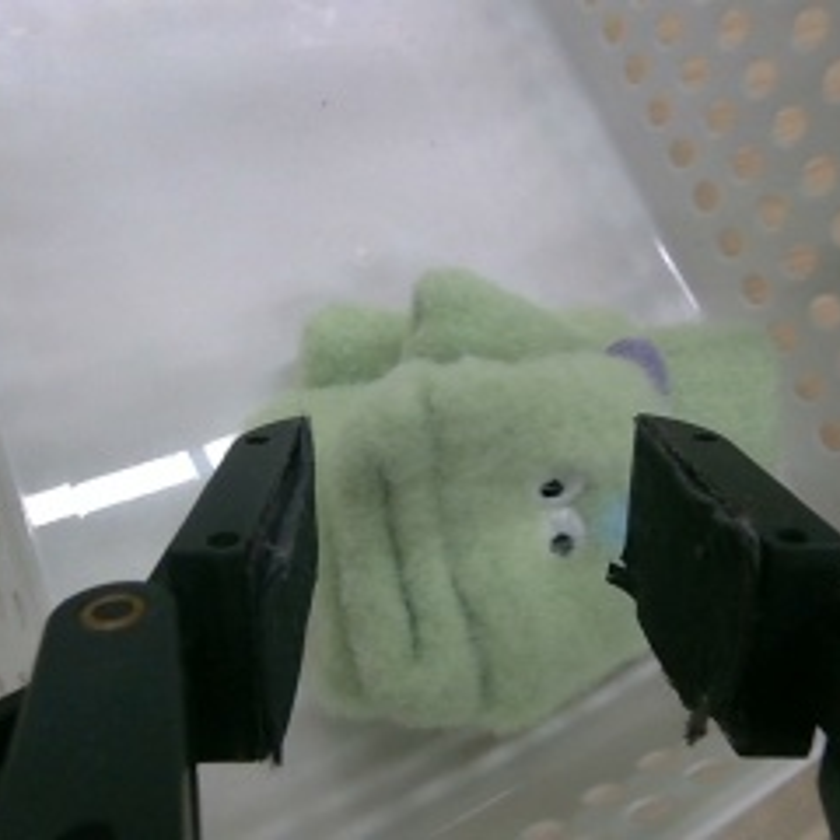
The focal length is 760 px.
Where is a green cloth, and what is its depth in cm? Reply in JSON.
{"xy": [470, 397], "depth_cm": 13.0}
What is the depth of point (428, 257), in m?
0.21
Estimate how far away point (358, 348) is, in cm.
16.3
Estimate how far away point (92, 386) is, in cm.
17.0
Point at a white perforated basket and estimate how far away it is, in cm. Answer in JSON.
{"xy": [64, 194], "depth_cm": 18.3}
